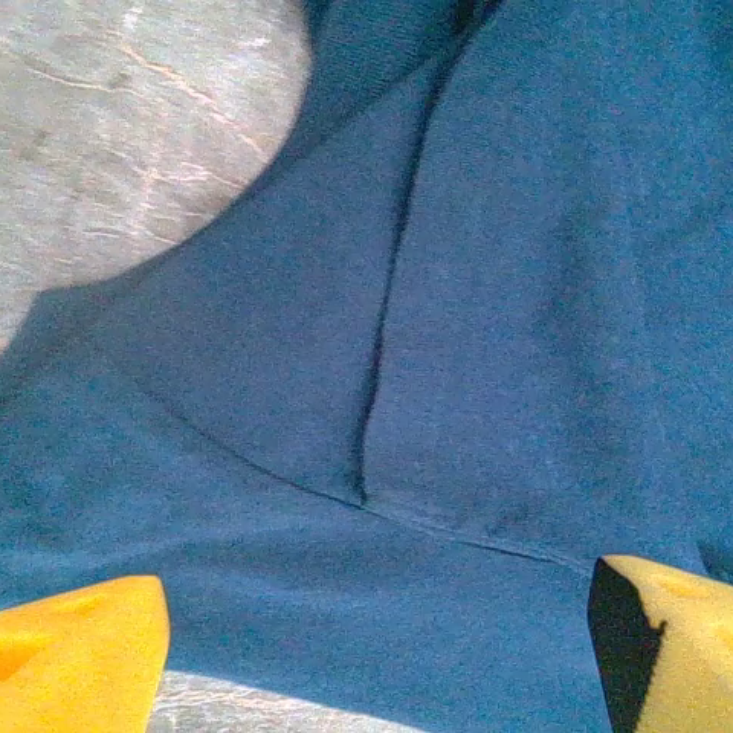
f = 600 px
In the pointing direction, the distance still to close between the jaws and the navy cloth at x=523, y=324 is 0.10 m.
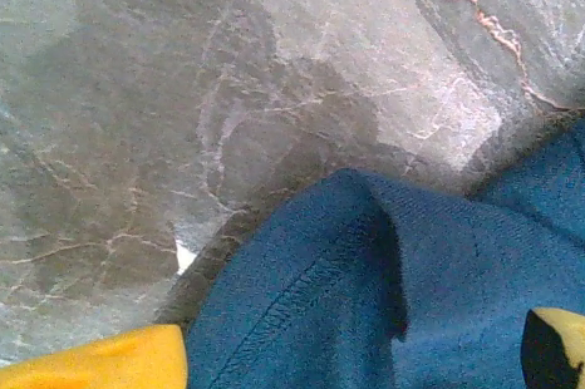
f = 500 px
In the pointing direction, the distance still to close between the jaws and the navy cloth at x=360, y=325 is 0.01 m.
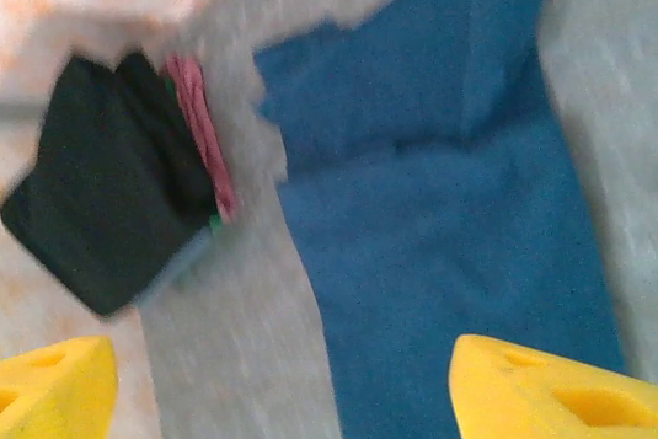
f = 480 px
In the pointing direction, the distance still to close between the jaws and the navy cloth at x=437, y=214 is 0.20 m.
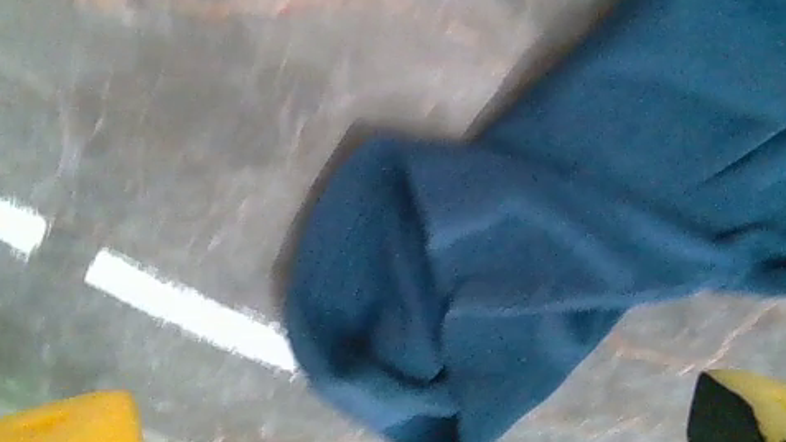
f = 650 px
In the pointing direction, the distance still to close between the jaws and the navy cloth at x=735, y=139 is 0.17 m.
